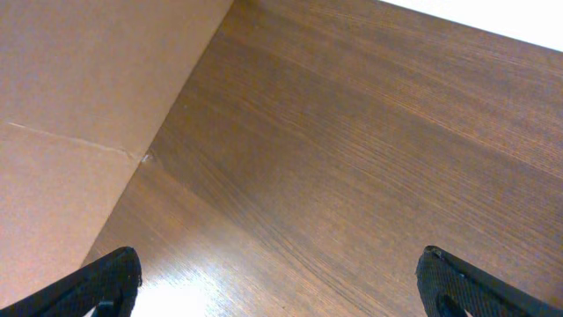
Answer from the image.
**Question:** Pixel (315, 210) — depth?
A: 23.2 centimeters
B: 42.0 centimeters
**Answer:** B

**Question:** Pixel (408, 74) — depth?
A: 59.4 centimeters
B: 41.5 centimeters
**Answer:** B

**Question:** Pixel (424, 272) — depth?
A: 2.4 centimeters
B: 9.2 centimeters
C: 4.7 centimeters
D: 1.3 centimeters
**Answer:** B

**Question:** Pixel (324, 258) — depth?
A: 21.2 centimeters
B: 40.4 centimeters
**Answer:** B

